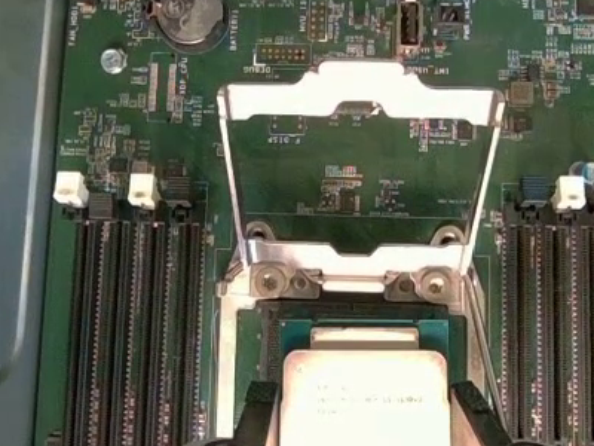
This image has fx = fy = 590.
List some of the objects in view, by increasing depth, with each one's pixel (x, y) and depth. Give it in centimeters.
1. black RAM slot: [547, 397], 16.2 cm
2. metal CPU socket bracket: [263, 266], 16.4 cm
3. black RAM slot: [513, 320], 16.5 cm
4. silver screw: [113, 60], 17.9 cm

